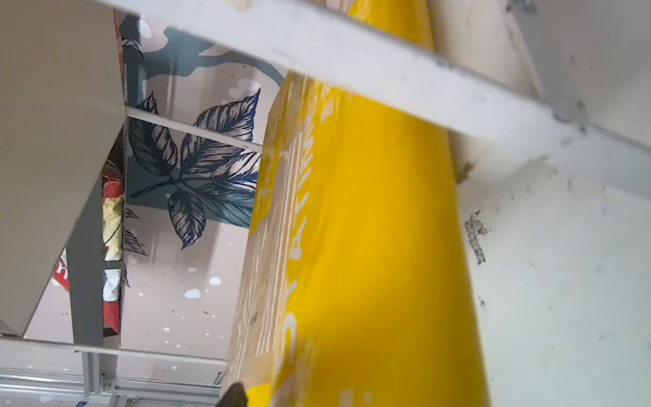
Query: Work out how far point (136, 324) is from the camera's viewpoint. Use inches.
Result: 32.3 inches
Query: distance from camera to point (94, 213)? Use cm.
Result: 41.6 centimeters
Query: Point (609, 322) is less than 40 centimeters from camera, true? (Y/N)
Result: Y
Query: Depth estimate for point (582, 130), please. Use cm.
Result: 6.8 centimeters
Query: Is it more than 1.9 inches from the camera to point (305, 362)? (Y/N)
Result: Y
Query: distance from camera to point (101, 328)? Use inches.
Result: 21.6 inches
